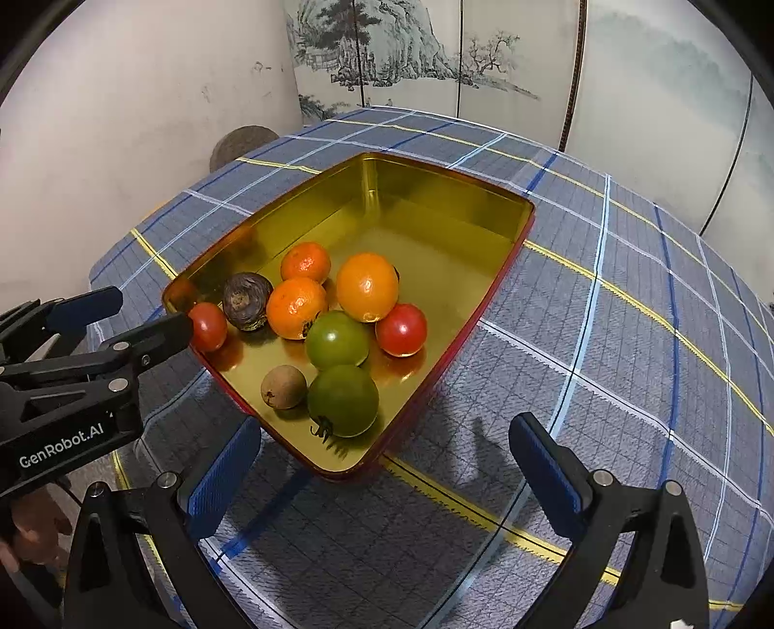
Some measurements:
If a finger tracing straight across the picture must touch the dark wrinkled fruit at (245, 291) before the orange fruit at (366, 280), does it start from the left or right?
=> left
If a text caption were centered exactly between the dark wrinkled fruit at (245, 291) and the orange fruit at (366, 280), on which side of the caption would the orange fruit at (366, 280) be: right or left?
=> right
